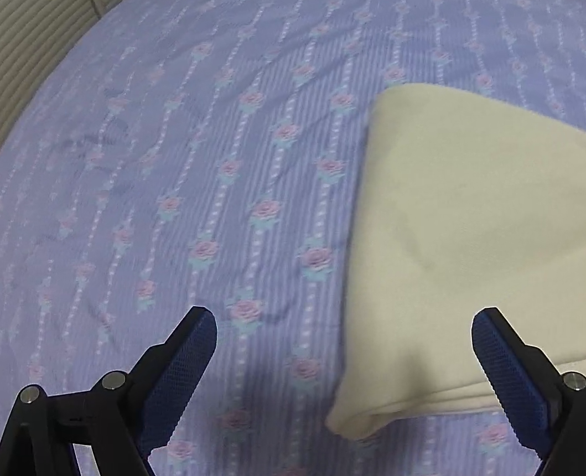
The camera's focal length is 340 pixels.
Q: What distance separates the bed at column 249, row 74 from the camera?
A: Seen from the camera, the bed at column 249, row 74 lies at a depth of 14.1 inches.
Q: What distance separates pixel column 349, row 282 from the camera?
A: Seen from the camera, pixel column 349, row 282 lies at a depth of 8.6 inches.
Q: What distance separates pixel column 54, row 179 from the camera?
A: Seen from the camera, pixel column 54, row 179 lies at a depth of 14.2 inches.
Q: What distance separates pixel column 379, row 465 from the camera?
A: Seen from the camera, pixel column 379, row 465 lies at a depth of 7.9 inches.
Q: What distance separates pixel column 203, row 121 from the camera?
A: Seen from the camera, pixel column 203, row 121 lies at a depth of 13.4 inches.
Q: What distance separates pixel column 108, row 186 from the camera?
A: Seen from the camera, pixel column 108, row 186 lies at a depth of 13.2 inches.
Q: Estimate depth: pixel column 276, row 39.
A: Pixel column 276, row 39 has a depth from the camera of 14.9 inches.
Q: Is the separation between pixel column 381, row 393 and the camera under 9 inches?
A: yes
